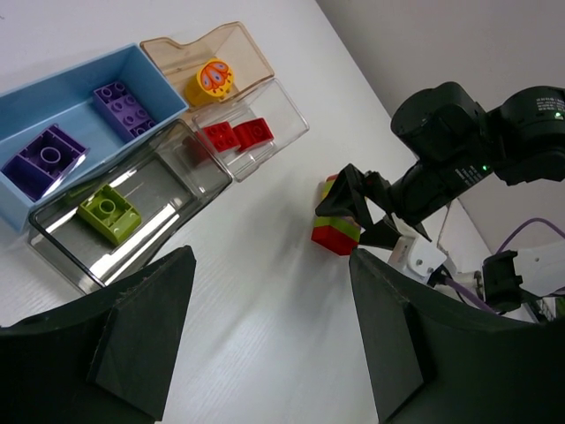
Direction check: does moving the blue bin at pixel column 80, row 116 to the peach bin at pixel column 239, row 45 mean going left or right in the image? right
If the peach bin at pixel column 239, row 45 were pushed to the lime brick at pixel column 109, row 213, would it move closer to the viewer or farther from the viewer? closer
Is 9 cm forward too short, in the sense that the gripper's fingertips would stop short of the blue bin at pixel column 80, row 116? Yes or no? Yes
